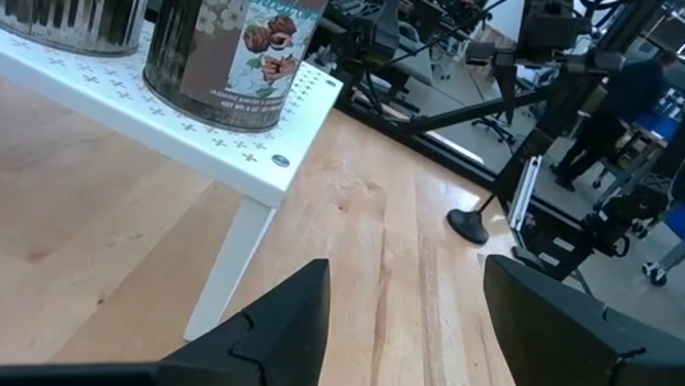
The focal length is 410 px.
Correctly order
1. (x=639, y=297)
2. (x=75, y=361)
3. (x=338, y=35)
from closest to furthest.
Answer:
(x=75, y=361) → (x=338, y=35) → (x=639, y=297)

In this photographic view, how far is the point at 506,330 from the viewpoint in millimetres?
89

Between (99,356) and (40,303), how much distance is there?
0.047 meters

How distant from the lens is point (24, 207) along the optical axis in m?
0.289

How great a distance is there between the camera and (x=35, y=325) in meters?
0.231

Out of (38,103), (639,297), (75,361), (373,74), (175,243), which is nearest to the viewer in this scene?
(75,361)

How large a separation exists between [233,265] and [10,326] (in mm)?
121

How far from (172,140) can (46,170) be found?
199 millimetres

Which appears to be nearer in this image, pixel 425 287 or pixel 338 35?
pixel 425 287

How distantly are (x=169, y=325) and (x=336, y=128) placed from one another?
46.2 centimetres

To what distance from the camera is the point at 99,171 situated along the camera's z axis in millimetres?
349

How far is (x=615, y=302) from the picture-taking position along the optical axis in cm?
282.5

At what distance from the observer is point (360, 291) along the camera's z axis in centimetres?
37.5

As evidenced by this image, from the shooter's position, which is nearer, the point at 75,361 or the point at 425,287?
the point at 75,361

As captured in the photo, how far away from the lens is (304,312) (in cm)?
7.9

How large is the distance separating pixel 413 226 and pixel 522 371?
44.3 cm

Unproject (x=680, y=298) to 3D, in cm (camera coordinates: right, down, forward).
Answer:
(302.9, 94.7, 347.3)

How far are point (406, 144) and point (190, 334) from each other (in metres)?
0.568

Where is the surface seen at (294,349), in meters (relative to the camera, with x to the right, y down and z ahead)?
(-0.008, 0.028, 0.073)

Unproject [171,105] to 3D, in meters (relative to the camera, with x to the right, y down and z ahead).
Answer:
(-0.083, -0.043, 0.206)

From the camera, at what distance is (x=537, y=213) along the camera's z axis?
30.73 inches

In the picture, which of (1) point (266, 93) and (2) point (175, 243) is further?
(2) point (175, 243)

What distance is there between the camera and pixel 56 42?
0.202 metres
